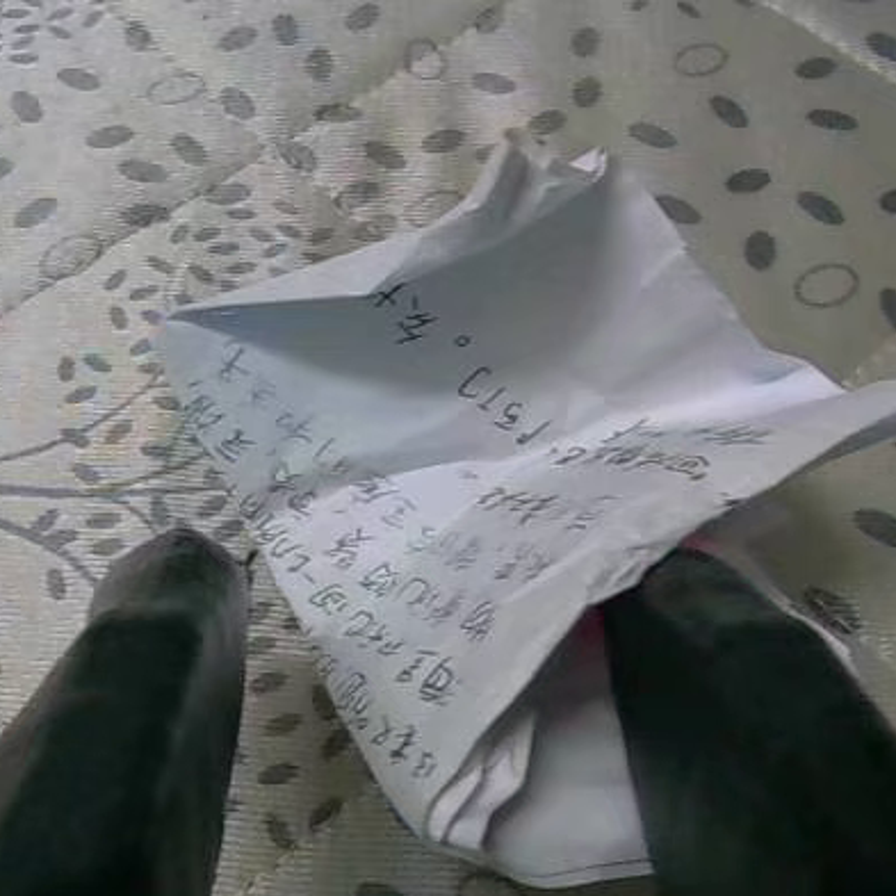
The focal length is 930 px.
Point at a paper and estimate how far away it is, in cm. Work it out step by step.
Position in the image: (468, 420)
Edge pixels: (336, 700), (661, 215)
Size in the image = sqrt((661 - 336)^2 + (700 - 215)^2) = 584 px
True size: about 7.6 cm
Depth = focal length * true size / size in the image = 930 * 7.6 / 584 = 12.1 cm
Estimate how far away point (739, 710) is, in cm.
6.8
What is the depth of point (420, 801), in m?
0.10
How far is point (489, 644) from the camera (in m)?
0.10
